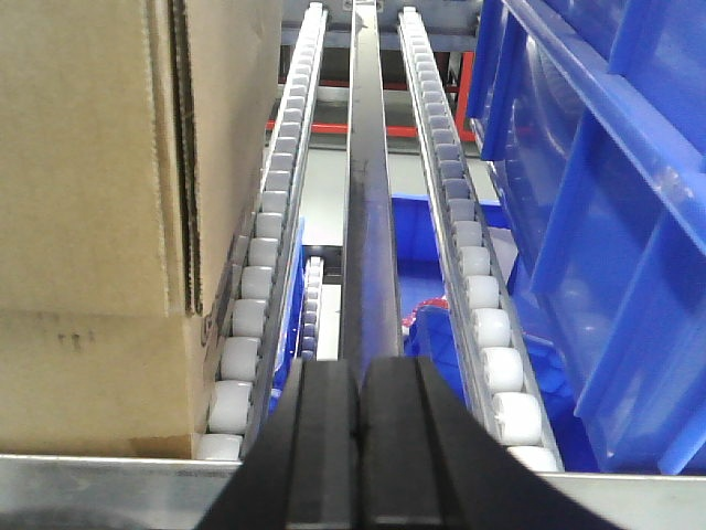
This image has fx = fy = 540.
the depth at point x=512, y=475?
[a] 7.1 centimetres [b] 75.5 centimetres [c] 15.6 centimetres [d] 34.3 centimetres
a
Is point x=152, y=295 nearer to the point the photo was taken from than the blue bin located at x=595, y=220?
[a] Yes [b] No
a
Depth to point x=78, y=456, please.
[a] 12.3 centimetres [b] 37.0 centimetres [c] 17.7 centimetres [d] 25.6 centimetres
d
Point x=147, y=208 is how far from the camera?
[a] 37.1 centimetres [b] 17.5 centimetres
b
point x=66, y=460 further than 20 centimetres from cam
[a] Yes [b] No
a
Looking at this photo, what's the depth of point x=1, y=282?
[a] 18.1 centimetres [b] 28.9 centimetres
a
